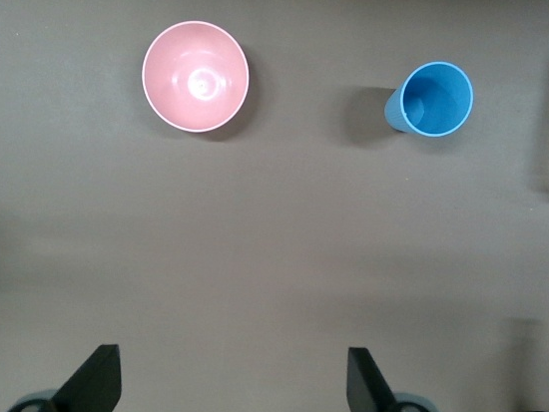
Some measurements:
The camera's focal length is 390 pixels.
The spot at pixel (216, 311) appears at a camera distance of 57.9 centimetres.
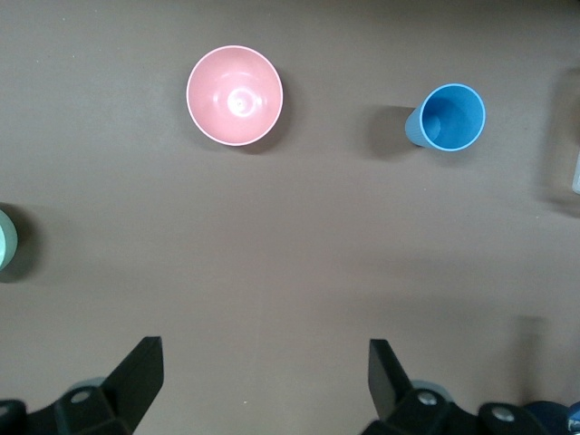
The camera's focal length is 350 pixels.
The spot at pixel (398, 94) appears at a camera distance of 53.5 centimetres.
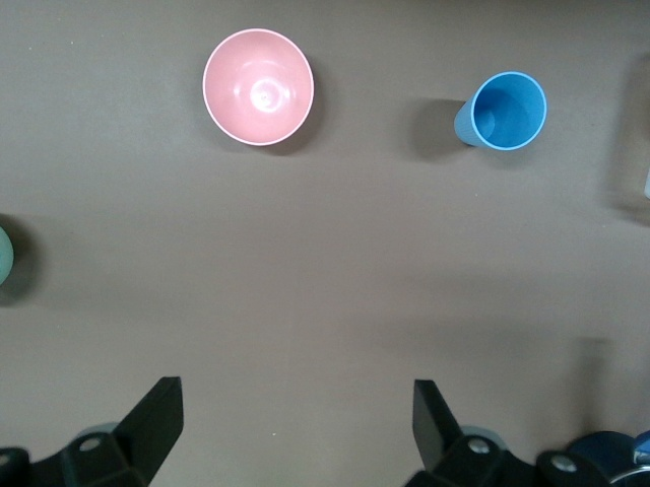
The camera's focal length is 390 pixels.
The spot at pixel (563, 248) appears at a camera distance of 55.4 centimetres.
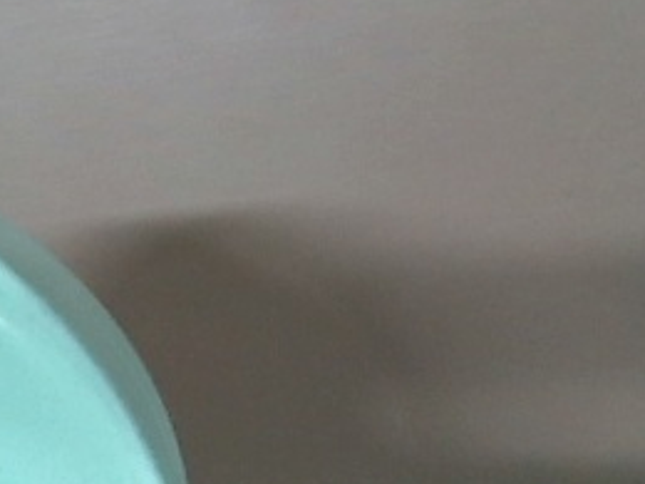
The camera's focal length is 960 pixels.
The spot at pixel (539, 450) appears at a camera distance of 24.8 centimetres.
